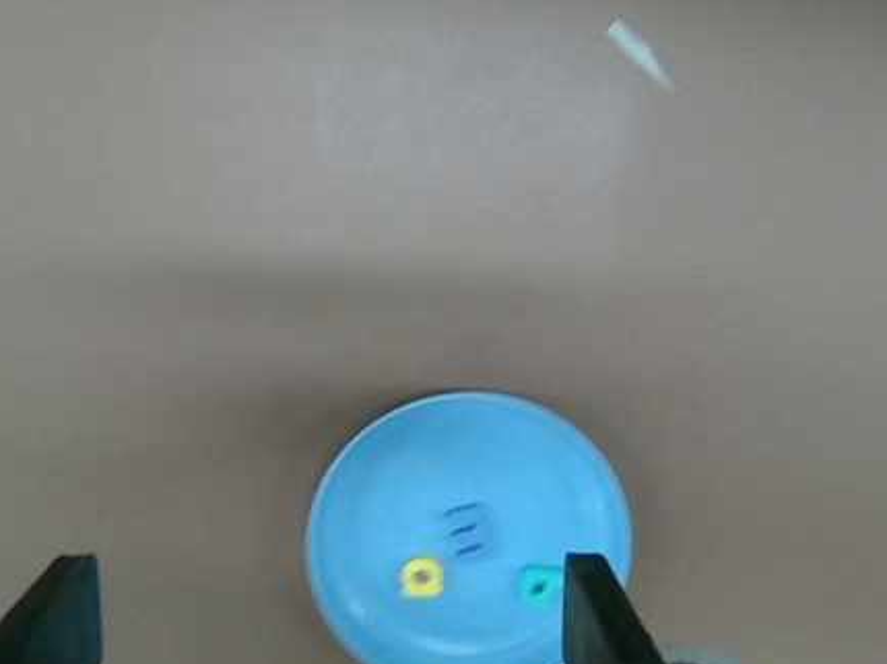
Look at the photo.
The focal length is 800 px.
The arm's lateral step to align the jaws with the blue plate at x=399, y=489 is 1.9 centimetres right.
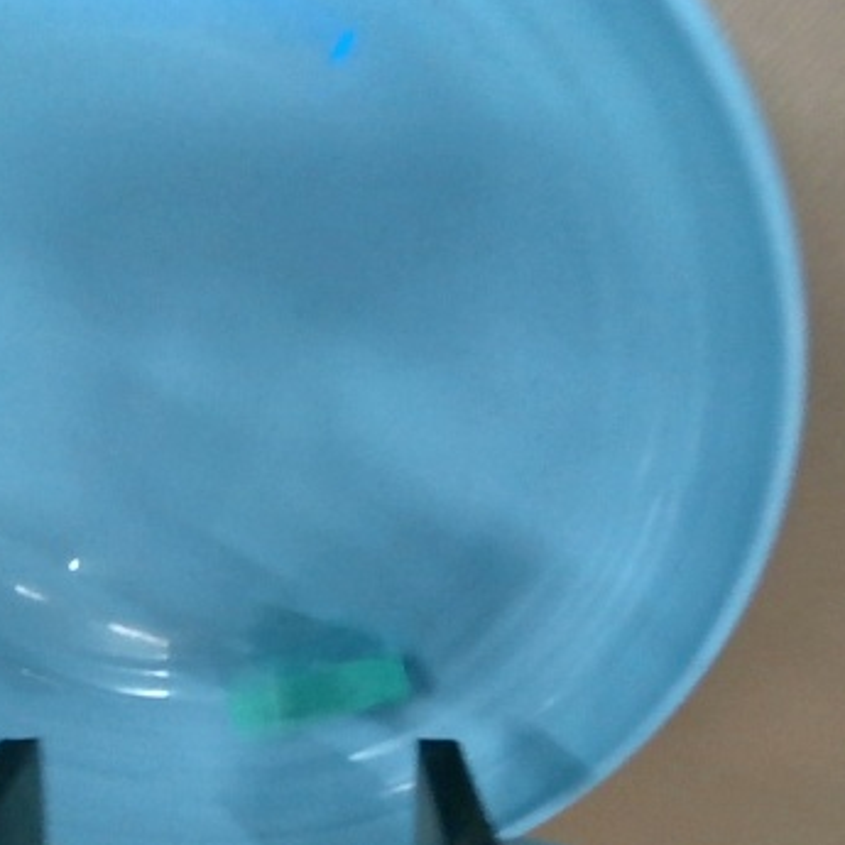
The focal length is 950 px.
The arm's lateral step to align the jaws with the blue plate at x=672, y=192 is 6.2 centimetres right.
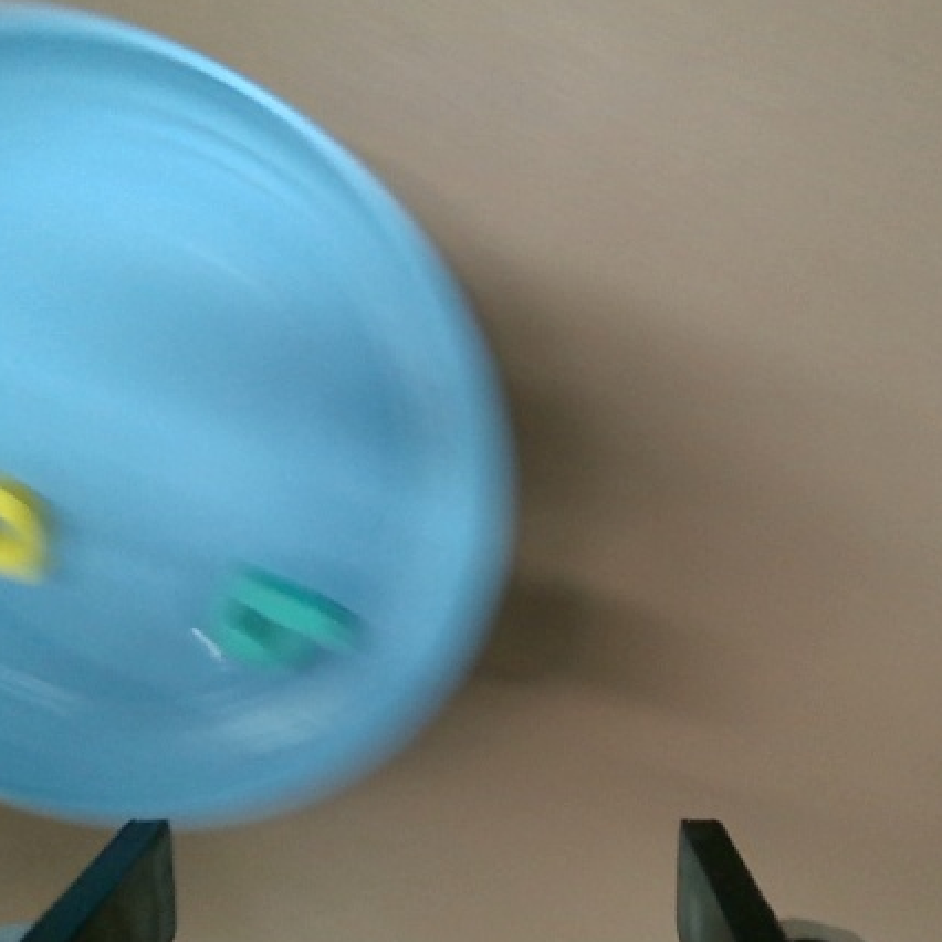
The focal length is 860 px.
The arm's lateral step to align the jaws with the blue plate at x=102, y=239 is 8.0 centimetres left.
